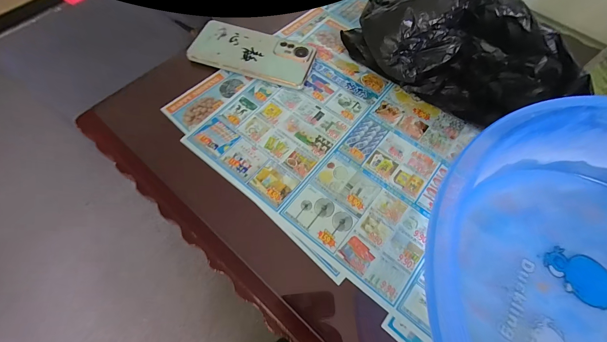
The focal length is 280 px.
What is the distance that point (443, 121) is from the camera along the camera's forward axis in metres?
0.359

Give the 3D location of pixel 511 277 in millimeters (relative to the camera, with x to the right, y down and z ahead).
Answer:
(190, 97, 258)

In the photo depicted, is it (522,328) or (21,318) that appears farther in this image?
(21,318)

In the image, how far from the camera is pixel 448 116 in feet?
1.186

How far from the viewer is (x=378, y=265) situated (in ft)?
0.918

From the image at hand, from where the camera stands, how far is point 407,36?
1.058 ft

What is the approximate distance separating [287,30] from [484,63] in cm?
27.3

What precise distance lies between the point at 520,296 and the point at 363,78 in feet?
0.970

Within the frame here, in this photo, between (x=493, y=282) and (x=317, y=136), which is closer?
(x=493, y=282)

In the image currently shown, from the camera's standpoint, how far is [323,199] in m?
0.308

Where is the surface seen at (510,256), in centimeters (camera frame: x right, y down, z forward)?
(19.4, 8.0, 26.5)

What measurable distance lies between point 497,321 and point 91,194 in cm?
140.3

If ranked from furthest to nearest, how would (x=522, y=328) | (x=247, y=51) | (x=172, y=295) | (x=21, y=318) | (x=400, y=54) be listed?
(x=21, y=318) → (x=172, y=295) → (x=247, y=51) → (x=400, y=54) → (x=522, y=328)

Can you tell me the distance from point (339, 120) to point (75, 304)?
117.0cm

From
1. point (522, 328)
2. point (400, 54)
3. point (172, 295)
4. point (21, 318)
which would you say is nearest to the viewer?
point (522, 328)

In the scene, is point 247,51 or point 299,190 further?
point 247,51

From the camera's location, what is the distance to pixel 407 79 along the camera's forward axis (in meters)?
0.341

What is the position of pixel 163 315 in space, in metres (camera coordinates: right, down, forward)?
(-0.451, 0.465, 0.907)

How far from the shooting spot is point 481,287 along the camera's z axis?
254mm

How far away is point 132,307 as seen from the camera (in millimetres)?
921

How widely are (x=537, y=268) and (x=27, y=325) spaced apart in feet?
5.016

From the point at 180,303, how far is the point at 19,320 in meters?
0.668

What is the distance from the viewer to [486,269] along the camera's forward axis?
26.0 cm
